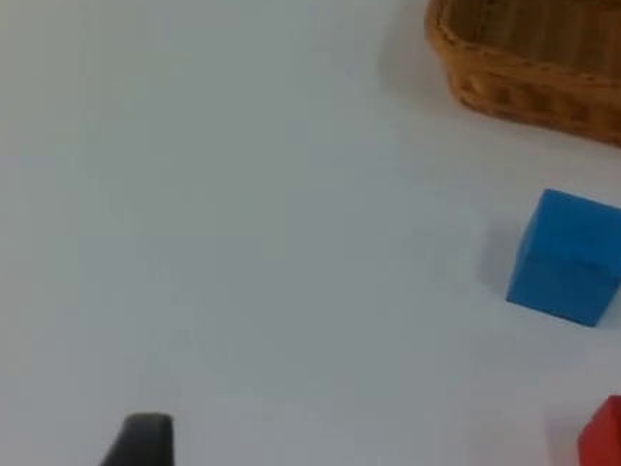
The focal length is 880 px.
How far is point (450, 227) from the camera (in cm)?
54.1
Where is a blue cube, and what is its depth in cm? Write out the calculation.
Location: (571, 257)
Edge pixels: (555, 315), (591, 201)
Apparent size = √((591 - 555)² + (315 - 201)²) = 120 px
Real size ≈ 6.6 cm
Distance from the camera = focal length · real size / apparent size = 880 · 6.6 / 120 = 48.4 cm
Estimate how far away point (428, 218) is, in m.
0.546
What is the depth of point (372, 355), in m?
0.484
